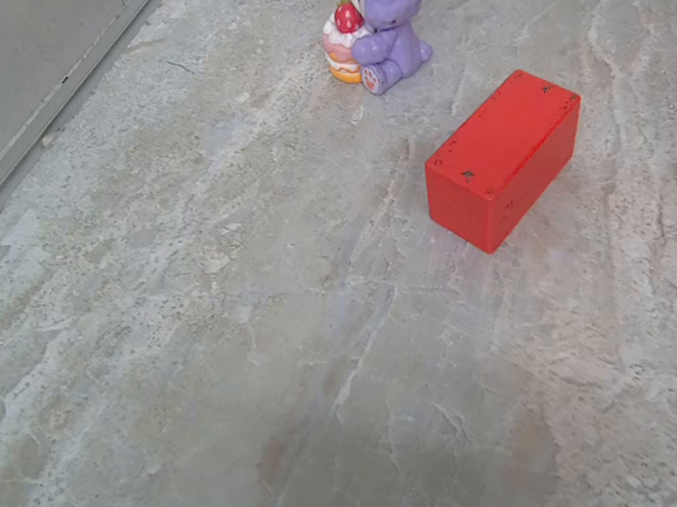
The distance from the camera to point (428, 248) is 210 millimetres.
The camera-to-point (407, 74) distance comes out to 259 millimetres.
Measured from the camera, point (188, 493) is 182 millimetres away.
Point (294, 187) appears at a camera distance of 240 millimetres.
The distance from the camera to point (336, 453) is 179 millimetres.
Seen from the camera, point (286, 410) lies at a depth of 190 millimetres.
